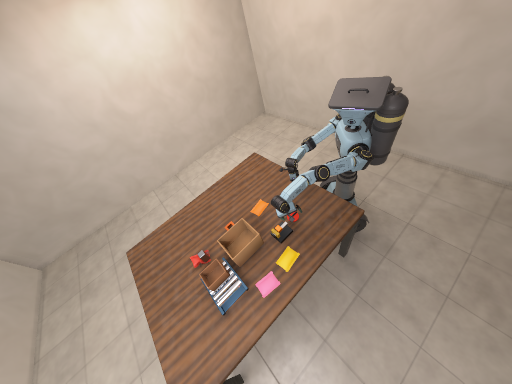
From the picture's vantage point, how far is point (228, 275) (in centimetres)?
106.5

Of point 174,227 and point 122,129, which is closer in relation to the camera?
point 174,227

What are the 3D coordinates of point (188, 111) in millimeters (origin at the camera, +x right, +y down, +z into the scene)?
(-1103, -1316, 2936)

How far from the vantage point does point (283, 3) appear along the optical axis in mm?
2235

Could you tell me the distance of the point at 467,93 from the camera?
1.59 meters

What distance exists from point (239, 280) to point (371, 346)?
1.17 metres

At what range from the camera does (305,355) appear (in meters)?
1.39

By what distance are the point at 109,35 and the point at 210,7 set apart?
1.37 metres

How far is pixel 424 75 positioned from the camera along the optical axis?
67.73 inches

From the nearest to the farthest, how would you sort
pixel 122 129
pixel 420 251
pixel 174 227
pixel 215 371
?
pixel 215 371, pixel 174 227, pixel 420 251, pixel 122 129

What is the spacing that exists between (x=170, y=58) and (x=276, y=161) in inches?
80.65

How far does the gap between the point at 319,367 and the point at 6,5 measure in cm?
393.7

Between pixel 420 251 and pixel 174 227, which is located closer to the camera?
pixel 174 227

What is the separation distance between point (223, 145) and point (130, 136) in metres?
1.50

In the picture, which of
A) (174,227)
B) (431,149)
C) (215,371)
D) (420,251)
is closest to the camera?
(215,371)

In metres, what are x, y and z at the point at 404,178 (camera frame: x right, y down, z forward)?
(1.744, -0.159, 2.110)

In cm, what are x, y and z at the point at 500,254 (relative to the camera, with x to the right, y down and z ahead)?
(200.2, 51.2, 147.1)

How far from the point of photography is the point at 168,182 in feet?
10.53

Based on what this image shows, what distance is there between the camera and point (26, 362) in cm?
180.9

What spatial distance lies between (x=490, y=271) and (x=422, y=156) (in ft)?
4.33

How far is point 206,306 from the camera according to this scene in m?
1.05

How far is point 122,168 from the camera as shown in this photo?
8.895ft
